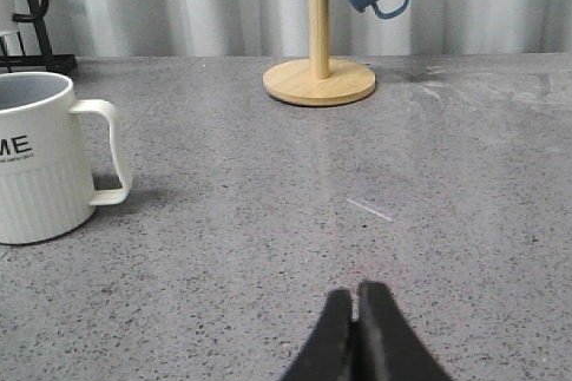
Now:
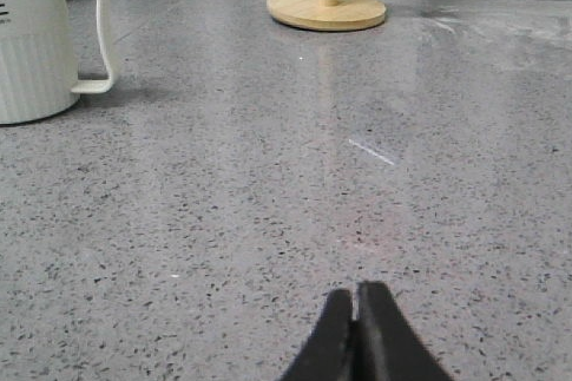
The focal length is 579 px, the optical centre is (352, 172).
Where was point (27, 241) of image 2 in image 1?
[65, 377]
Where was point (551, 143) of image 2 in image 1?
[531, 232]
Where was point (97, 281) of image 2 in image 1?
out of view
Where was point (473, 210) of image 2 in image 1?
[461, 316]
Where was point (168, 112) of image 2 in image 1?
[178, 217]
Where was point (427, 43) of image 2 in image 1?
[415, 114]
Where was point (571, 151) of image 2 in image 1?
[550, 240]
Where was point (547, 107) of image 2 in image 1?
[528, 188]
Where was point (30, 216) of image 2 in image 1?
[64, 348]
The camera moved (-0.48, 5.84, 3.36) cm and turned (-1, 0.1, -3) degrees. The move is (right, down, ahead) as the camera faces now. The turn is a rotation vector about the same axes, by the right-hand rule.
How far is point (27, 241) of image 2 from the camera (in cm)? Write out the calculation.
In image 1: (65, 377)
Lens distortion: small
Corrected for the turn = (65, 377) rotated by (1, -0.1, 3) degrees = (55, 351)
Parallax in y = 351 - 241 = 110 px
Pixels from centre = 351 - 172 = 179 px
Depth = (focal length * move down - pixels from centre * move ahead) / parallax = (579 * 5.84 - 179 * 3.36) / 110 = (3381.36 - 601.44) / 110 = 2779.92 / 110 = 25.3 cm
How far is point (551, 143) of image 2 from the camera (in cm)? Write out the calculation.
In image 1: (531, 232)
Lens distortion: small
Corrected for the turn = (531, 232) rotated by (1, -0.1, 3) degrees = (526, 231)
Parallax in y = 231 - 143 = 88 px
Pixels from centre = 231 - 172 = 59 px
Depth = (focal length * move down - pixels from centre * move ahead) / parallax = (579 * 5.84 - 59 * 3.36) / 88 = (3381.36 - 198.24) / 88 = 3183.12 / 88 = 36.2 cm
